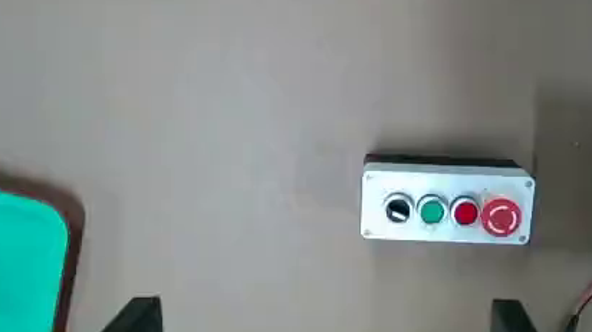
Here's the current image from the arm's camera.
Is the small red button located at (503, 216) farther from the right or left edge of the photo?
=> left
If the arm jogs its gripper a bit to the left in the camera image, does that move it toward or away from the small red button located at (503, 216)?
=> away from
